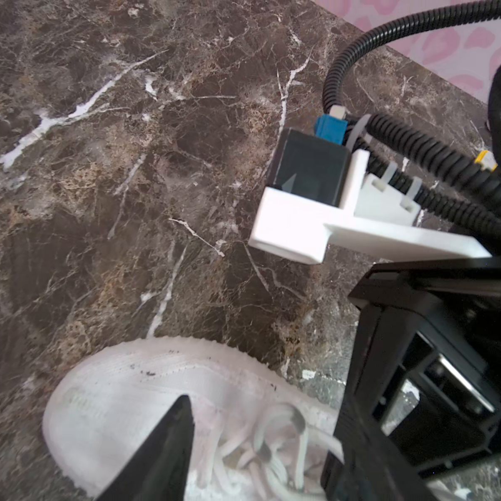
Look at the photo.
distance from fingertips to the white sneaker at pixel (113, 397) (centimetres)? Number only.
11.3
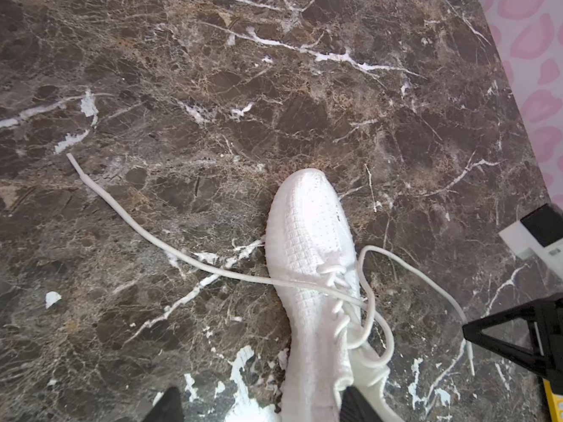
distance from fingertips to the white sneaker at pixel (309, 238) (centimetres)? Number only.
16.3
